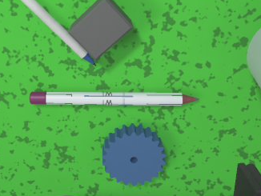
how far do my fingers have to go to hit the block, each way
Report lengths in mm. Roughly is fine. About 1 millimetre left, 31 millimetres up and 118 millimetres forward.
What's the z-distance of the gear from the camera (mm)? Roughly is fine. Approximately 267 millimetres.
remaining gripper advance to the pen @ (109, 98) (mm)? Roughly is fine. 137 millimetres or so.
Quick one: lateral offset from the jaws to the gear (mm)? Roughly is fine. From here, 26 millimetres right.
Estimate the left/right move needed to align the gripper with the pen @ (109, 98). Report lengths in mm. Roughly is fine. 7 millimetres right.
